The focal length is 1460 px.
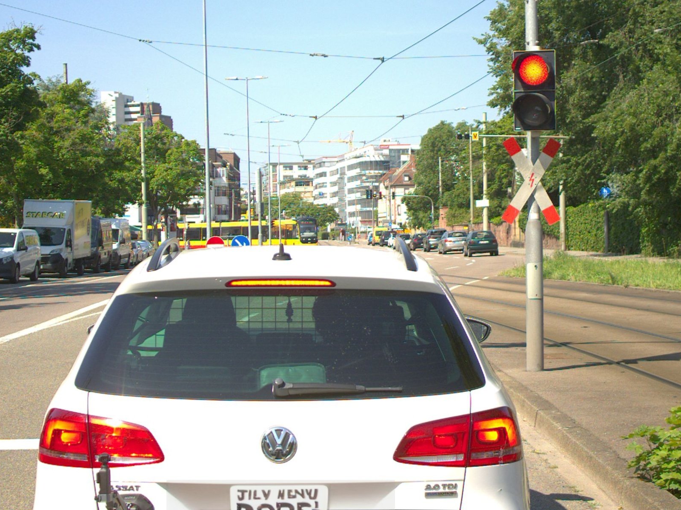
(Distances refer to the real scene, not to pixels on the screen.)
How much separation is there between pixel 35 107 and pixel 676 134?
2393 cm

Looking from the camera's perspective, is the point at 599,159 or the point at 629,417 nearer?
the point at 629,417

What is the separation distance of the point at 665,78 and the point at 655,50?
7.53ft

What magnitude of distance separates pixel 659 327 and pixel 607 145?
40.7 meters

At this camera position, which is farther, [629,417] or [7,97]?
[7,97]

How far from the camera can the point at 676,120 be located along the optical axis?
52.5 m

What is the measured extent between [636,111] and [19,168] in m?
27.1

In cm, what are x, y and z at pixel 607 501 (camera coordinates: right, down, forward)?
(149, 137, 819)

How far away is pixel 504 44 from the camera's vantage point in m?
63.0

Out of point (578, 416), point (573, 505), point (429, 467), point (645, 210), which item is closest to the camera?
point (429, 467)

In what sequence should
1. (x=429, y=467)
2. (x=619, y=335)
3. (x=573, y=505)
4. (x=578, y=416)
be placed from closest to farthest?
1. (x=429, y=467)
2. (x=573, y=505)
3. (x=578, y=416)
4. (x=619, y=335)

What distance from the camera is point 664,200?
55046 millimetres

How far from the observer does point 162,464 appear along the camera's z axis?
15.0 feet

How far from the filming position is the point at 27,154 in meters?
55.5

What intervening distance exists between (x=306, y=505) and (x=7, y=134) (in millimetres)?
52168

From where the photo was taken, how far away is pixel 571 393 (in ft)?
39.6

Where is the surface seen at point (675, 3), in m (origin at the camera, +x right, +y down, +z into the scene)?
(12.73, -9.54, 55.64)

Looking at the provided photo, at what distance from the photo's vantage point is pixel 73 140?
210 feet

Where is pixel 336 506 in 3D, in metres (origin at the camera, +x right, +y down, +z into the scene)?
(-0.01, 0.77, 4.49)

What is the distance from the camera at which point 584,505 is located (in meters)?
8.01

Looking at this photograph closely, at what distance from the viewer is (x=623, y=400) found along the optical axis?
1157cm

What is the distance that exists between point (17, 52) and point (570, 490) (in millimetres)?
49998

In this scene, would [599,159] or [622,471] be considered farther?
[599,159]
